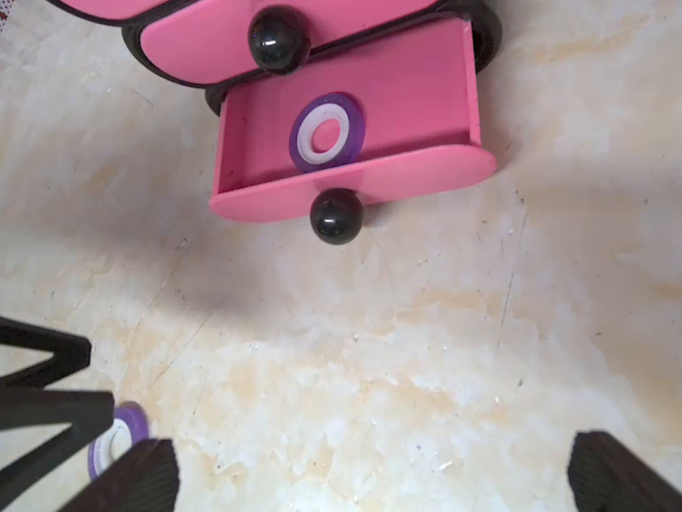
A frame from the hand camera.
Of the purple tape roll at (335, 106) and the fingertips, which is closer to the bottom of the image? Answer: the fingertips
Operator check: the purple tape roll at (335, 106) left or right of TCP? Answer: left
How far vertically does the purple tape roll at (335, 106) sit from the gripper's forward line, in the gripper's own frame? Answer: up by 1.0 in
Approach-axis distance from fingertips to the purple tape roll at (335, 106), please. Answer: approximately 8.8 in
